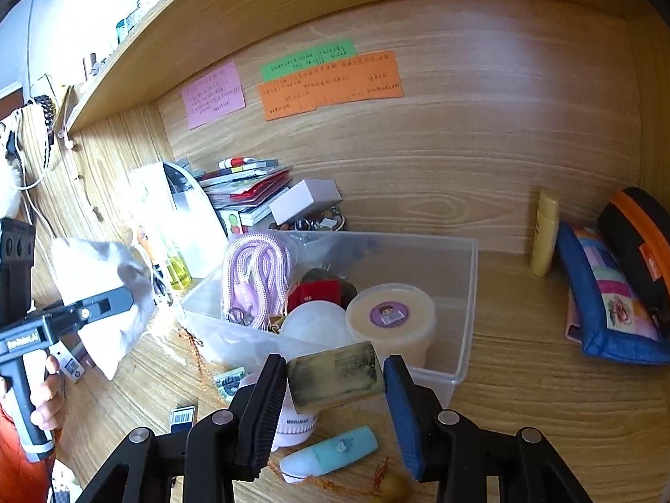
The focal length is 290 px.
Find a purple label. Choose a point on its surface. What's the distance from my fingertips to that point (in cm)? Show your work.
Where the fingertips would meet: at (335, 372), depth ~ 12.9 cm
Purple label: at (389, 314), depth ~ 20.6 cm
Ahead = object depth - fingertip depth = 20.6 - 12.9 = 7.7 cm
Right of the fingertips ~ 4.0 cm
Down from the fingertips ~ -2.2 cm
Distance = sqrt(ahead**2 + right**2 + down**2) = sqrt(7.7**2 + 4.0**2 + (-2.2)**2) = 9.0 cm
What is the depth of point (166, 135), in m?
0.459
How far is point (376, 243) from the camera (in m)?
0.297
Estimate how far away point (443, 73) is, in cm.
24.1
